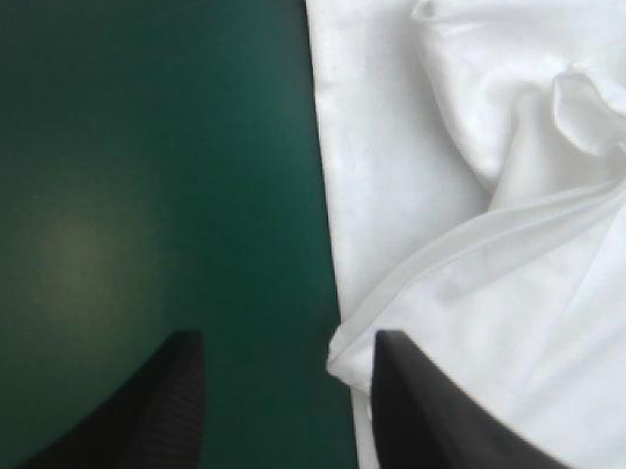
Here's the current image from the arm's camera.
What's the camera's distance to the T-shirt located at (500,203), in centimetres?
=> 23.0 cm
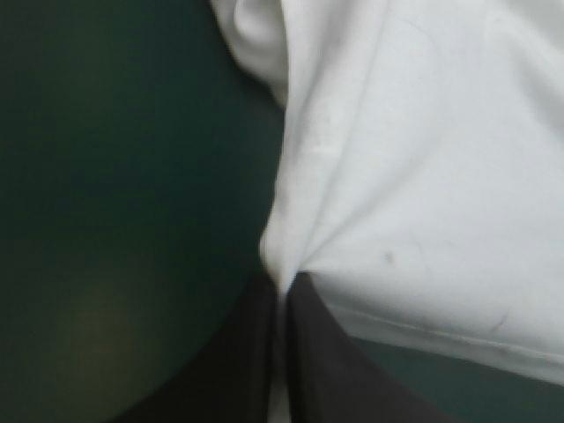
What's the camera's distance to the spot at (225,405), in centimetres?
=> 6.2 cm
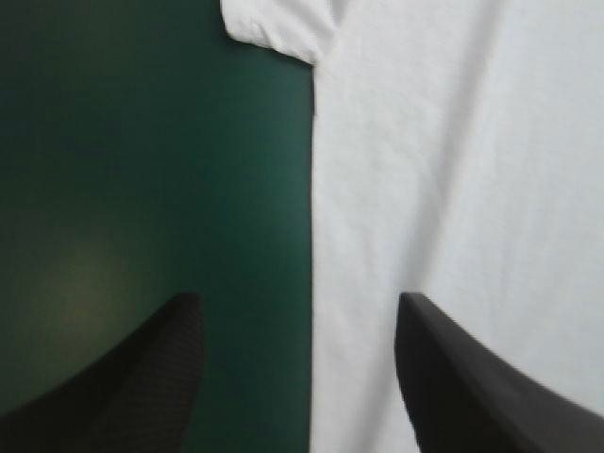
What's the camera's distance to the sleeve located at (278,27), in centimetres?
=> 30.5 cm
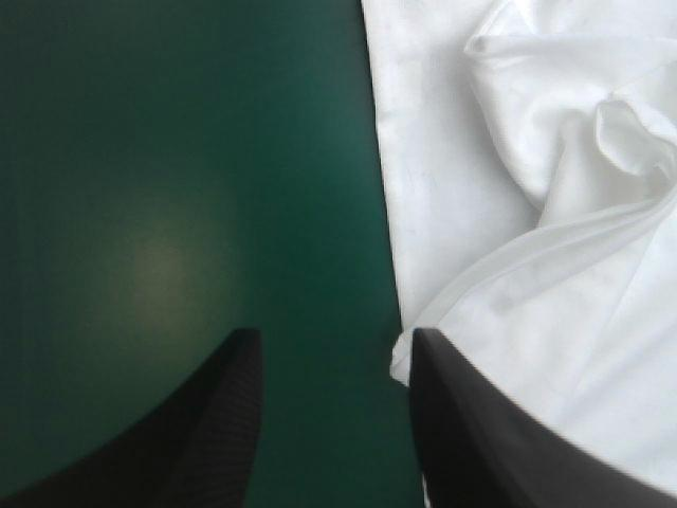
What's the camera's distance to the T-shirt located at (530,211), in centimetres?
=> 23.7 cm
